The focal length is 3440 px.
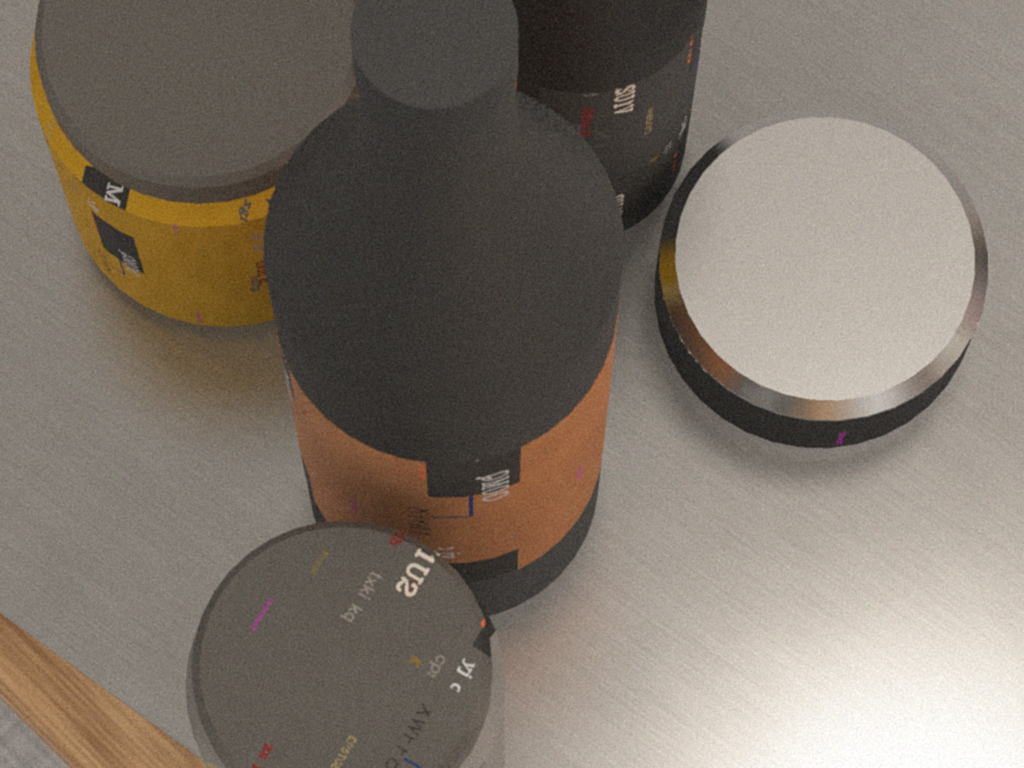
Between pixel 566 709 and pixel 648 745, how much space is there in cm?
2.3

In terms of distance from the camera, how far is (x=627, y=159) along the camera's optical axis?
868mm

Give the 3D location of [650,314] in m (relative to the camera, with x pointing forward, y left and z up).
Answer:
(0.915, -0.037, 0.018)

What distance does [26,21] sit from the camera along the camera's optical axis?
0.939m

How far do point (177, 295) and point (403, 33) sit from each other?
0.933 ft

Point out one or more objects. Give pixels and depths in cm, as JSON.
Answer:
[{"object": "can", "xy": [819, 278], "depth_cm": 88.1}]

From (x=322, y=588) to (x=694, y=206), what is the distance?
186 millimetres

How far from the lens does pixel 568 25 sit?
793 mm

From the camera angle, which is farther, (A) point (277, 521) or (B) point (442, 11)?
(A) point (277, 521)

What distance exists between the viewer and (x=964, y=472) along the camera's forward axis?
0.903 m

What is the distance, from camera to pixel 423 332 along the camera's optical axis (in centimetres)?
69.3

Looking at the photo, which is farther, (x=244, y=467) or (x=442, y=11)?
(x=244, y=467)

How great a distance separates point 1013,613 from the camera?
35.10 inches

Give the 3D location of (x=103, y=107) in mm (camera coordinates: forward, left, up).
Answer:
(820, 97, 66)

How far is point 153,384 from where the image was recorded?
0.909 m

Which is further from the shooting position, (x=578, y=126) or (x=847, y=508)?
(x=847, y=508)

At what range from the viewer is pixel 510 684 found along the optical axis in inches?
34.86

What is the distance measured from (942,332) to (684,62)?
10.3cm
